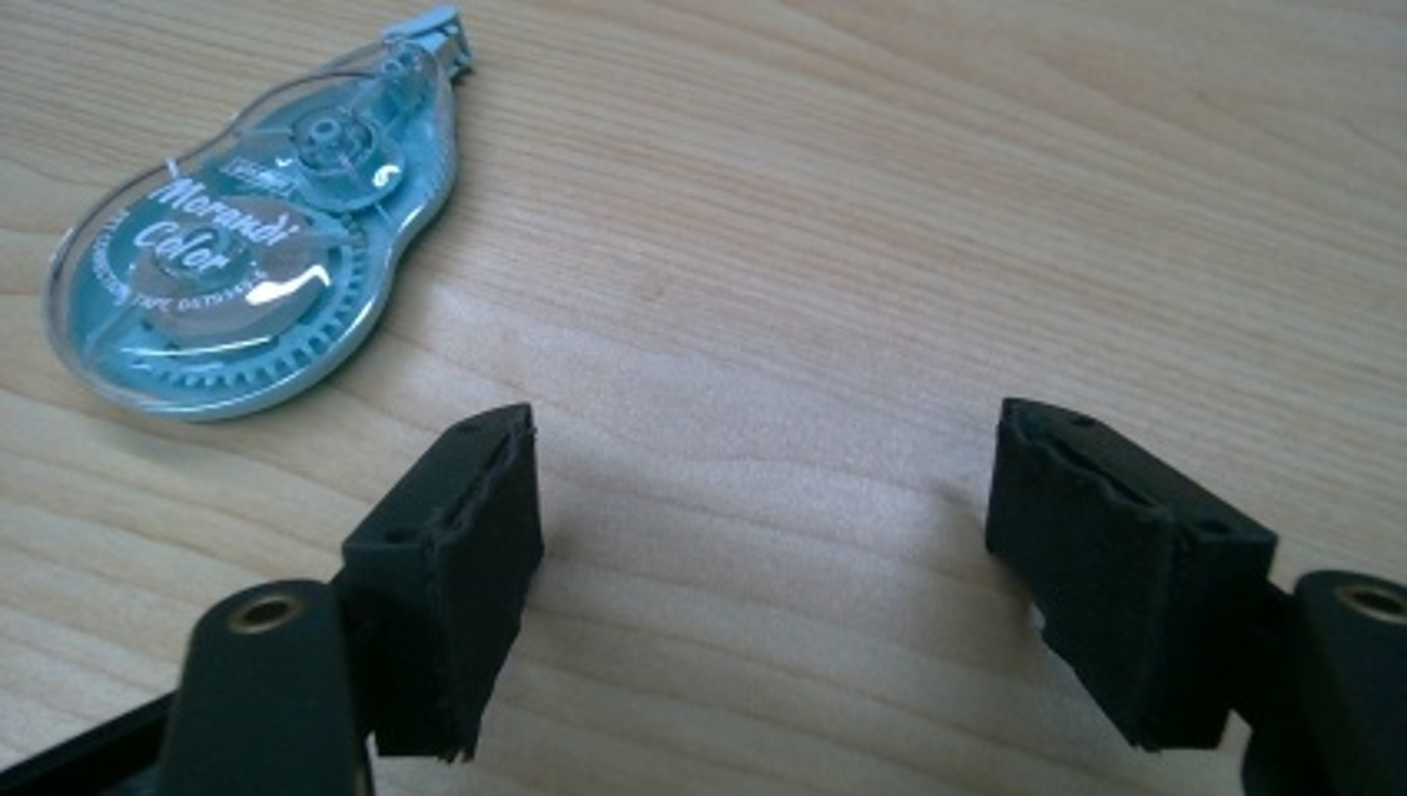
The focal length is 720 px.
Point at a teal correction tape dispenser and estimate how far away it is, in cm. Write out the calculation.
Pixel: (220, 273)
Edge pixels: (79, 373), (453, 132)
Apparent size = sqrt((453 - 79)^2 + (373 - 132)^2) = 445 px
Actual size ≈ 7.2 cm
Depth = focal length * actual size / apparent size = 720 * 7.2 / 445 = 11.6 cm
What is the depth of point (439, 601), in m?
0.06
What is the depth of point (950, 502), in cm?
11.1
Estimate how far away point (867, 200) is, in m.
0.14
